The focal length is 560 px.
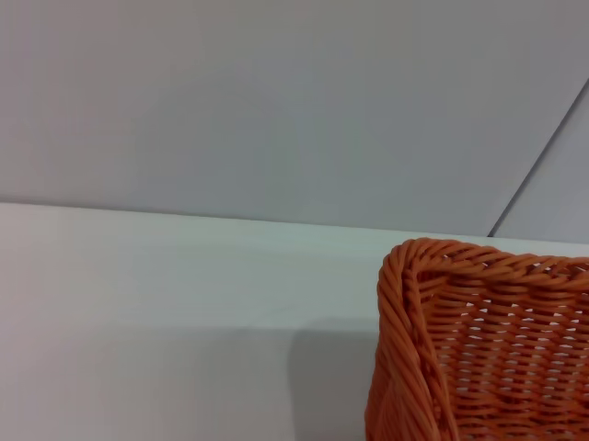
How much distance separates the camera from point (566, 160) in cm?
42.5

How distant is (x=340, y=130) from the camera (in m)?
0.379

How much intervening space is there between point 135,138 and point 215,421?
0.185 meters

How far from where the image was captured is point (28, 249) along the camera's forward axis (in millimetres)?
364

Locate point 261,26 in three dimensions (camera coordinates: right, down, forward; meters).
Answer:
(-0.015, -0.113, 0.323)

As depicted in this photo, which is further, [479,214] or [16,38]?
[479,214]

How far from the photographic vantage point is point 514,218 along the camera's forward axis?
464mm

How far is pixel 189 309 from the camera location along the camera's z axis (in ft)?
1.170

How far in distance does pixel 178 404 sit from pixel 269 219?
16.6cm

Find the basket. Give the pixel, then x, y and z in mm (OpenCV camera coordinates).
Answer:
[479, 349], at (107, 71, 317)

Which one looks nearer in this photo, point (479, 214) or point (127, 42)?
point (127, 42)

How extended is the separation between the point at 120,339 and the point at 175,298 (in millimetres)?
45

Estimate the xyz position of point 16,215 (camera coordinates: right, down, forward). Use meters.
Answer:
(-0.185, -0.005, 0.384)

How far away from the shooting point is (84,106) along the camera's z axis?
1.142 ft

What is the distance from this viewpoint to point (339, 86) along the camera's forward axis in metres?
0.356

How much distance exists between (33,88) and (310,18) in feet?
0.553

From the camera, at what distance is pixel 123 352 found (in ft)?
1.060
